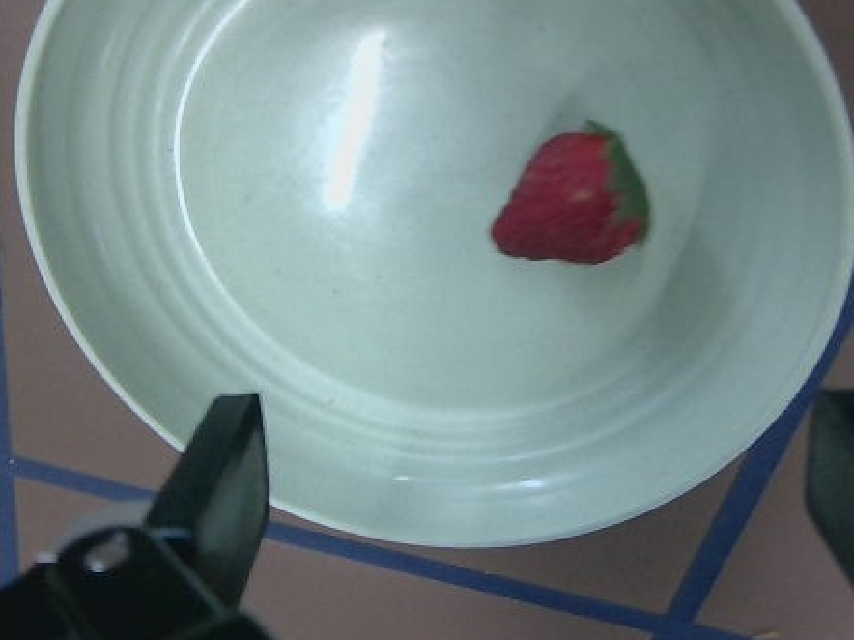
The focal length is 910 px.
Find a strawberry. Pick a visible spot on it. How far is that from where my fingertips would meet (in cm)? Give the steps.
Where the fingertips would meet: at (534, 412), depth ≈ 15.9 cm
Strawberry: at (576, 209), depth ≈ 22.4 cm
Ahead = object depth − fingertip depth = 22.4 − 15.9 = 6.5 cm
Right of the fingertips ≈ 1.5 cm
Down from the fingertips ≈ -3.4 cm
Total distance = √(ahead² + right² + down²) = √(6.5² + 1.5² + (-3.4)²) = 7.5 cm
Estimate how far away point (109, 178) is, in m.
0.237
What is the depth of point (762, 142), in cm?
20.9
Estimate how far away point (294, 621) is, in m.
0.334
